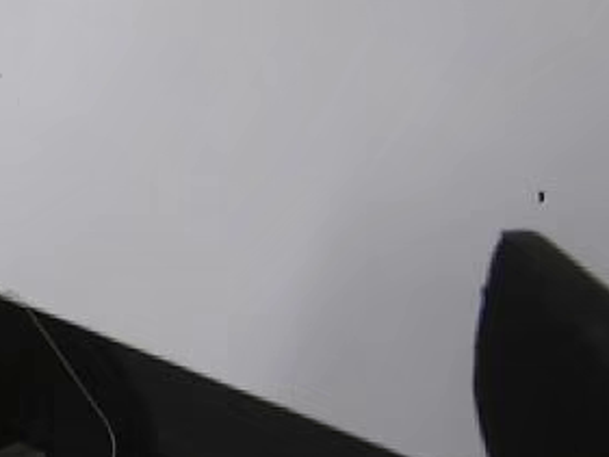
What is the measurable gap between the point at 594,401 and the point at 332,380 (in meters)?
0.239

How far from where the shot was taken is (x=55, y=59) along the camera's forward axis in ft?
1.060

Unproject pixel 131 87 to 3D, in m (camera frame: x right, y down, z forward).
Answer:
(-0.054, -0.043, 0.325)

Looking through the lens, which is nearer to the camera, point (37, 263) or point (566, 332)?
point (566, 332)

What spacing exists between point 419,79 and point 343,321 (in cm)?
7.9

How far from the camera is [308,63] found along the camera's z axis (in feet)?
1.081

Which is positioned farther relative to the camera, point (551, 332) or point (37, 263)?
point (37, 263)

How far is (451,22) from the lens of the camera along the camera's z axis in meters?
0.333

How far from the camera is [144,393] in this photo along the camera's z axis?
109.7 cm

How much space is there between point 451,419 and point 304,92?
109 millimetres

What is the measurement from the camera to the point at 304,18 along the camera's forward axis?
32.9 cm

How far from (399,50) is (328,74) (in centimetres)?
2.4

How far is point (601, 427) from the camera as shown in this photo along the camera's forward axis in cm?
9.5

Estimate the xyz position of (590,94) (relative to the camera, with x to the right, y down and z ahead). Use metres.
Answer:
(0.089, -0.042, 0.337)

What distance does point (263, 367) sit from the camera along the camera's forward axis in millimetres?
331

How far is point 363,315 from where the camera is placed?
33.3 centimetres

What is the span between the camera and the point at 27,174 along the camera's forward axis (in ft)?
1.062

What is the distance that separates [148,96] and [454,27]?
0.322 feet

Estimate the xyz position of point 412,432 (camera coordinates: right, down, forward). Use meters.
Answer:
(0.032, 0.061, 0.335)

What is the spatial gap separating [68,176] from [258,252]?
63 mm

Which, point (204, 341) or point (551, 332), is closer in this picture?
point (551, 332)
